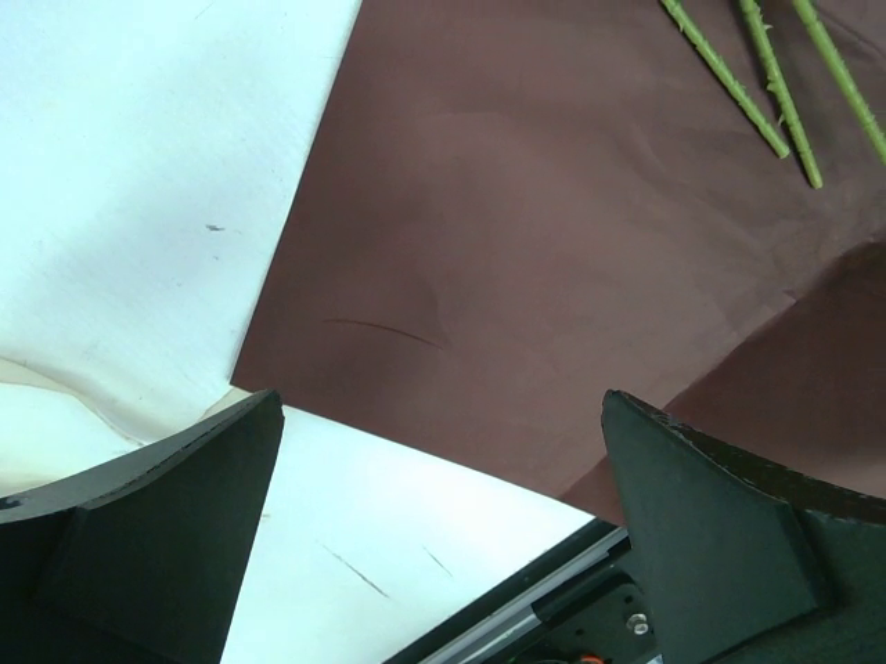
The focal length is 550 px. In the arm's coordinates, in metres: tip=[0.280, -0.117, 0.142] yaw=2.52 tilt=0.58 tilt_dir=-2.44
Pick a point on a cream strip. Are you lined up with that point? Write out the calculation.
Cream strip: pixel (39, 376)
Going straight down, the gripper lands at: (401, 295)
Gap right in the image ≈ -0.171 m
Gap up in the image ≈ -0.033 m
Image right, in the arm's axes = (cos(yaw), sin(yaw)) = (cos(2.52), sin(2.52)) = (-0.813, 0.582)
Image up, in the arm's axes = (-sin(yaw), cos(yaw)) = (-0.582, -0.813)
Move = gap right × image right + gap up × image up = -0.171 × (-0.813, 0.582) + (-0.033) × (-0.582, -0.813) = (0.158, -0.073) m
Goal = tip + move = (0.280, -0.117) + (0.158, -0.073) = (0.438, -0.190) m
Distance to move = √(0.158² + (-0.073)²) = 0.174 m
Lined up (within 0.02 m)? 0.174 ≥ 0.02, so no
